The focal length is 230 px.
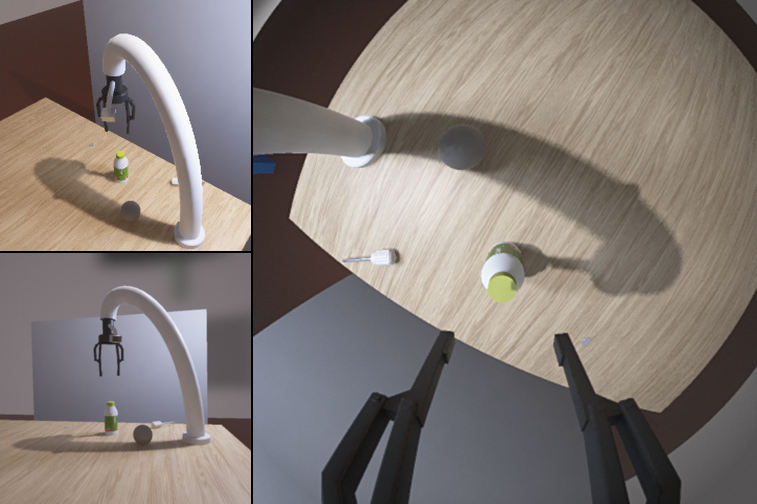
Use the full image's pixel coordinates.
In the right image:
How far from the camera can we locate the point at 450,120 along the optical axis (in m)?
0.298

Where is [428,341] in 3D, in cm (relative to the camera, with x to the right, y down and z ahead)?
(-28.6, 33.3, 77.9)

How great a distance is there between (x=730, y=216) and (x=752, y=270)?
0.695 feet

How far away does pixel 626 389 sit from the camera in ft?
1.386

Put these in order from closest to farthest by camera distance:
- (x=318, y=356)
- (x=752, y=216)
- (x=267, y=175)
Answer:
(x=752, y=216) → (x=318, y=356) → (x=267, y=175)

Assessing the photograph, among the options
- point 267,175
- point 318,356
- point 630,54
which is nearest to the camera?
point 630,54

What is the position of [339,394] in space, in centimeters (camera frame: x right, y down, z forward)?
(-41.3, 35.7, 38.2)

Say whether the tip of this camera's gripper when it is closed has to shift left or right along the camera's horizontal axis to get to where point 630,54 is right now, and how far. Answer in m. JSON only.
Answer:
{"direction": "right", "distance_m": 0.224}

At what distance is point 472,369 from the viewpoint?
76.8cm

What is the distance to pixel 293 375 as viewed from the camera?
0.327 metres

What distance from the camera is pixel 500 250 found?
286 mm

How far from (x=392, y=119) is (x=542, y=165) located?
0.255m

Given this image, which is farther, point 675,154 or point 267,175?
point 267,175

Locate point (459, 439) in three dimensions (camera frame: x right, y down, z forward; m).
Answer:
(-0.127, 0.515, 0.470)

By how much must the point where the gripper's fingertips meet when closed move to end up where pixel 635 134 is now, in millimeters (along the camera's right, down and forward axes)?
(213, -245, 164)

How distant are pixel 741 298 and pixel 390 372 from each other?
1022 millimetres

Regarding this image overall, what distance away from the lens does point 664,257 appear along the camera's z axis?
343 millimetres

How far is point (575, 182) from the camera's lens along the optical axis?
319 mm

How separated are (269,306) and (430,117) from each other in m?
2.812

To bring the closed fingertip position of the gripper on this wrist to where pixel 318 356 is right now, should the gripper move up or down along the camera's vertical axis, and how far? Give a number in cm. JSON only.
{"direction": "down", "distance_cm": 23.1}

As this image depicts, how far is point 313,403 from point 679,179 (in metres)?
0.897

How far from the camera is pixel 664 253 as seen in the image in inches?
13.44

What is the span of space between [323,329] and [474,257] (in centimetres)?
57.6

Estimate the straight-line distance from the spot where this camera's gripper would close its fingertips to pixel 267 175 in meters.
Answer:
2.448

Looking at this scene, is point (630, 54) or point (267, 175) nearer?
point (630, 54)

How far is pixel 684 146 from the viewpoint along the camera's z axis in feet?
0.957
